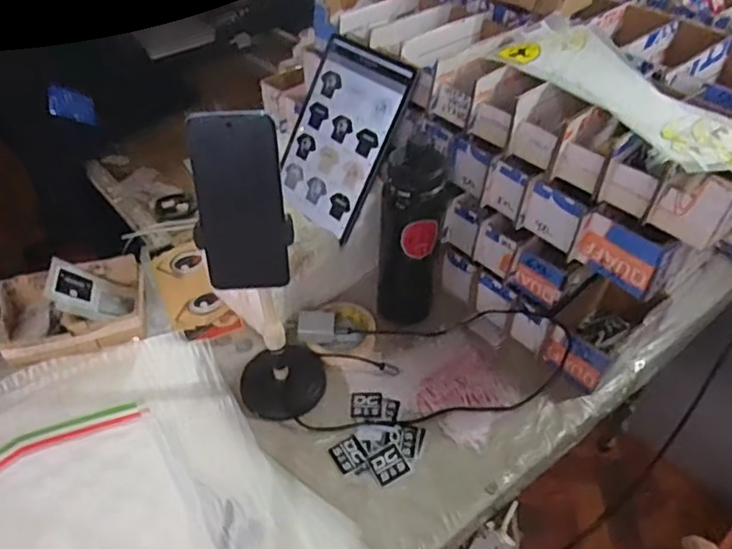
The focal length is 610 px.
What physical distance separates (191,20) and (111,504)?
1.119 m

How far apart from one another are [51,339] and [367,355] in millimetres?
410

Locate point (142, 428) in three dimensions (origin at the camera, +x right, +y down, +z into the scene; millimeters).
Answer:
(-266, 184, 730)

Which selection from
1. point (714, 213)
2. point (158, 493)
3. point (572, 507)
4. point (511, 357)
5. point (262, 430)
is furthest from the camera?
point (572, 507)

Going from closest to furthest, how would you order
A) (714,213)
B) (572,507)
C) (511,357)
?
1. (714,213)
2. (511,357)
3. (572,507)

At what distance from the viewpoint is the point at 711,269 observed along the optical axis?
0.975 meters

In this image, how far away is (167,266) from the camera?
950 millimetres

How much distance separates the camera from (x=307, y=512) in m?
0.674

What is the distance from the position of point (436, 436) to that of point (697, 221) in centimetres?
37.4

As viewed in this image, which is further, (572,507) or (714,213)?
(572,507)

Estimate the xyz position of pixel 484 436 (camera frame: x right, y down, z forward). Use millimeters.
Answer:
(143, 197, 743)

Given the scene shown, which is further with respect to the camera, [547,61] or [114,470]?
[547,61]

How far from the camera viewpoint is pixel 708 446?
140.4 centimetres

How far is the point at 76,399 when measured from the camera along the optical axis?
29.77 inches

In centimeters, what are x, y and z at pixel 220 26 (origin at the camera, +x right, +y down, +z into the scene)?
(-36.9, -63.0, 155.9)

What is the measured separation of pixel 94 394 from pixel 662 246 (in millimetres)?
681

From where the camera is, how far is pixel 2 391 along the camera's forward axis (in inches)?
30.65

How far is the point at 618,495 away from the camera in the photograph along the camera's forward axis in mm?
1513

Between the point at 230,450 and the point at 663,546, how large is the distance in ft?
3.972

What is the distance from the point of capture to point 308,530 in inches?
25.96

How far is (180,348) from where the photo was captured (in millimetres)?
840

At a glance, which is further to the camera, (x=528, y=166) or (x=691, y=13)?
(x=691, y=13)

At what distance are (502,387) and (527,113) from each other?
343 mm
